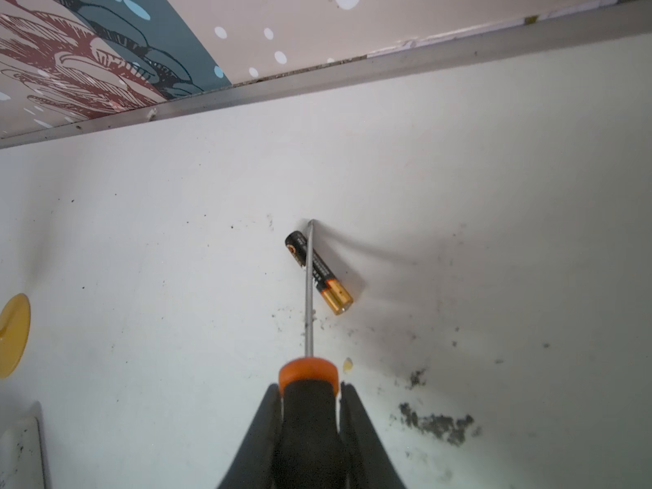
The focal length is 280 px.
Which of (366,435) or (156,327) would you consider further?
(156,327)

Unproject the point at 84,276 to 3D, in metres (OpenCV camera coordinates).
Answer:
(-0.208, 0.026, 0.227)

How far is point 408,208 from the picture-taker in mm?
126

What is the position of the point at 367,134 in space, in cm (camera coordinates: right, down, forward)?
(2.1, -5.2, 14.2)

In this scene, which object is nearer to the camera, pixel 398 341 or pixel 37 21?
pixel 398 341

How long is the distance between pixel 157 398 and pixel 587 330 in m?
0.21

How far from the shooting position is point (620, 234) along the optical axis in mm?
96

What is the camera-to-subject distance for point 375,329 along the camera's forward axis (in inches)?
4.79

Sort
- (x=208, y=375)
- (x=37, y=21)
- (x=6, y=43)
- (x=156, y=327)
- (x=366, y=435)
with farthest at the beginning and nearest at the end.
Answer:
(x=6, y=43) > (x=37, y=21) > (x=156, y=327) > (x=208, y=375) > (x=366, y=435)

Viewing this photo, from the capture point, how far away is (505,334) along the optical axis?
103mm

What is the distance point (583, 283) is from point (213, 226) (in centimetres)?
17.7

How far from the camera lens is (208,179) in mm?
184

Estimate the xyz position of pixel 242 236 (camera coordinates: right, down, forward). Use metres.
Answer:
(-0.050, -0.005, 0.163)

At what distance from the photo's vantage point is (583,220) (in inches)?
3.96

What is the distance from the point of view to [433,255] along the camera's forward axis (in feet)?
0.39

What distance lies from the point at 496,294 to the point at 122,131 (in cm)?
31.3

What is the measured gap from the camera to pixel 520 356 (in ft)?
0.33

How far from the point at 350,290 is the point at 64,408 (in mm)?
246

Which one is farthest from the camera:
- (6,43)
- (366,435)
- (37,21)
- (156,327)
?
(6,43)

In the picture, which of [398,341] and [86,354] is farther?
[86,354]

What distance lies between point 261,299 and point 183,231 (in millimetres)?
81

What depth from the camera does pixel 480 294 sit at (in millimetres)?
109

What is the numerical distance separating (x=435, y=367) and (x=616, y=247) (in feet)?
0.23
